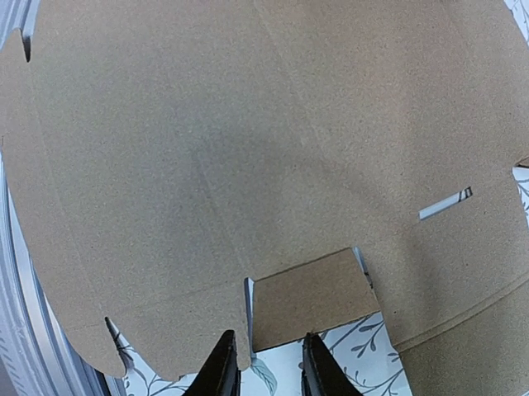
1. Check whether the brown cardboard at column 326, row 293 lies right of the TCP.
yes
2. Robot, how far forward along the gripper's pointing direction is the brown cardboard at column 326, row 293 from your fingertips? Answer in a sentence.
The approach depth from the fingertips to the brown cardboard at column 326, row 293 is about 12 mm.
